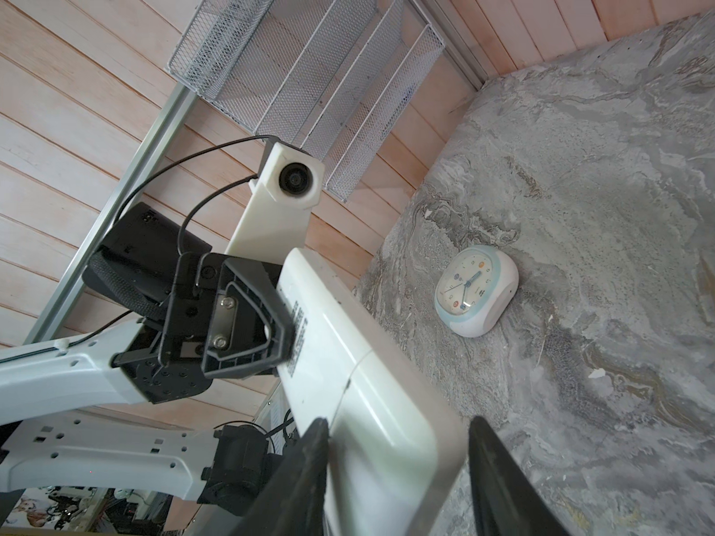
- What lateral offset do the fingertips have to make up to be aligned with the round clock? Use a full sentence.
- The left/right displacement of the round clock relative to the tool tip is 3.6 inches right.
- How far does the TCP still need to travel forward to reach the level of the round clock? Use a full sentence.
- Depth-wise, along the approach, the round clock lies in front of the fingers by 8.9 inches.
